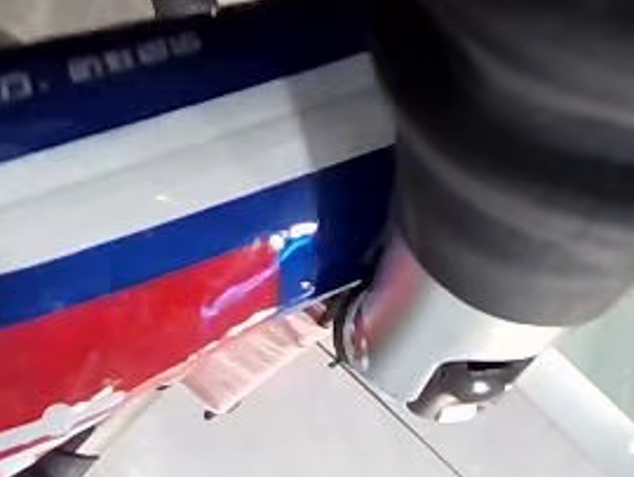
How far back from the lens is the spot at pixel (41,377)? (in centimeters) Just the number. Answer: 8.5
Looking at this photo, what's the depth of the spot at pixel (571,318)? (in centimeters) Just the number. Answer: 7.5
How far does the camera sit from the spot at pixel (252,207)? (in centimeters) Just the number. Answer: 8.8
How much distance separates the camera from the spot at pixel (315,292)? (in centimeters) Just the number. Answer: 10.0
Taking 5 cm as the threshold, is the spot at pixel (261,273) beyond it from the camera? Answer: yes
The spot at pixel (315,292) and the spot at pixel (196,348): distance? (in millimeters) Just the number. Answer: 17
